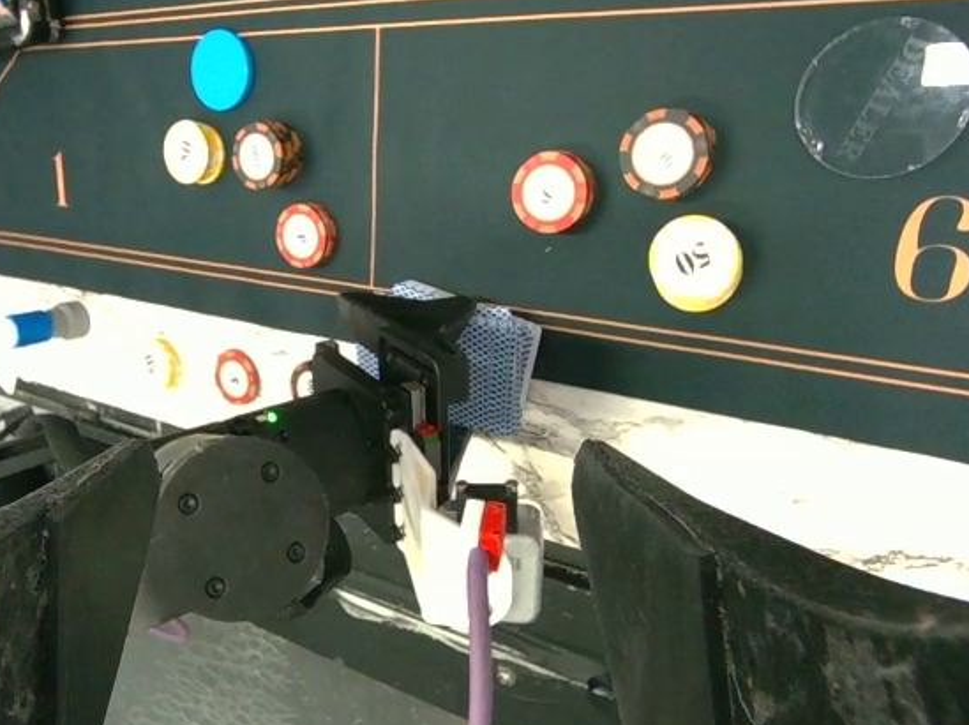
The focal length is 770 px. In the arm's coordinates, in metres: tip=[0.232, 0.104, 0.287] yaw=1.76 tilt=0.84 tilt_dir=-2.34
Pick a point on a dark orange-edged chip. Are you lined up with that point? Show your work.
Dark orange-edged chip: pixel (666, 152)
Spot straight below the gripper: (681, 297)
Error right in the image ≈ -0.010 m
Error up in the image ≈ 0.066 m
Image right, in the arm's axes = (cos(yaw), sin(yaw)) = (cos(1.76), sin(1.76)) = (-0.188, 0.982)
Image up, in the arm's axes = (-sin(yaw), cos(yaw)) = (-0.982, -0.188)
Move = error right · image right + error up · image up = -0.010 · (-0.188, 0.982) + 0.066 · (-0.982, -0.188) = (-0.063, -0.022) m
Target = tip + move = (0.232, 0.104) + (-0.063, -0.022) = (0.169, 0.082) m
Length of the move = √((-0.063)² + (-0.022)²) = 0.067 m
Lined up (within 0.02 m)? 0.067 ≥ 0.02, so no
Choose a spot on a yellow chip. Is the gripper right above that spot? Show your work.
Yellow chip: pixel (696, 261)
Spot straight below the gripper: (681, 297)
Error right in the image ≈ 0.006 m
Error up in the image ≈ 0.017 m
Image right, in the arm's axes = (cos(yaw), sin(yaw)) = (cos(1.76), sin(1.76)) = (-0.188, 0.982)
Image up, in the arm's axes = (-sin(yaw), cos(yaw)) = (-0.982, -0.188)
Move = error right · image right + error up · image up = 0.006 · (-0.188, 0.982) + 0.017 · (-0.982, -0.188) = (-0.018, 0.003) m
Target = tip + move = (0.232, 0.104) + (-0.018, 0.003) = (0.214, 0.107) m
Length of the move = √((-0.018)² + 0.003²) = 0.018 m
Lined up (within 0.02 m)? 0.018 < 0.02, so yes
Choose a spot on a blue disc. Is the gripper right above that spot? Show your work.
Blue disc: pixel (221, 67)
Spot straight below the gripper: (681, 297)
Error right in the image ≈ -0.296 m
Error up in the image ≈ 0.130 m
Image right, in the arm's axes = (cos(yaw), sin(yaw)) = (cos(1.76), sin(1.76)) = (-0.188, 0.982)
Image up, in the arm's axes = (-sin(yaw), cos(yaw)) = (-0.982, -0.188)
Move = error right · image right + error up · image up = -0.296 · (-0.188, 0.982) + 0.130 · (-0.982, -0.188) = (-0.072, -0.315) m
Target = tip + move = (0.232, 0.104) + (-0.072, -0.315) = (0.160, -0.211) m
Length of the move = √((-0.072)² + (-0.315)²) = 0.323 m
Lined up (within 0.02 m)? 0.323 ≥ 0.02, so no
